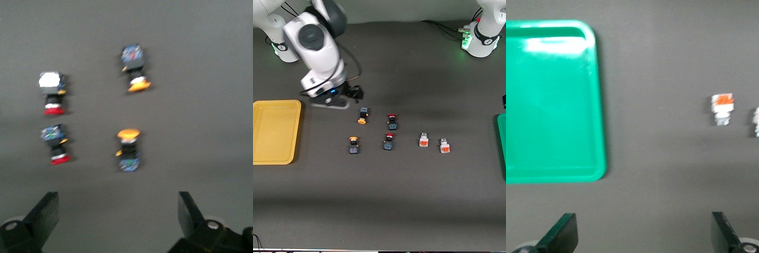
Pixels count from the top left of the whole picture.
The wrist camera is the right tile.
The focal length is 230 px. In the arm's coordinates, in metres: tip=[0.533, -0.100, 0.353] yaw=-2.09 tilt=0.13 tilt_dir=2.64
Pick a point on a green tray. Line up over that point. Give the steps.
Green tray: pixel (539, 102)
Going straight down, the gripper lands at: (654, 133)
Error right in the image ≈ -0.248 m
Error up in the image ≈ 0.073 m
Image right, in the arm's axes = (cos(yaw), sin(yaw)) = (cos(-2.09), sin(-2.09)) = (-0.496, -0.868)
Image up, in the arm's axes = (-sin(yaw), cos(yaw)) = (0.868, -0.496)
Move = error right × image right + error up × image up = -0.248 × (-0.496, -0.868) + 0.073 × (0.868, -0.496) = (0.186, 0.179) m
Goal = tip + move = (0.533, -0.100) + (0.186, 0.179) = (0.719, 0.079) m
Distance to move = √(0.186² + 0.179²) = 0.258 m
Lined up already (within 0.02 m)? 0.258 ≥ 0.02, so no
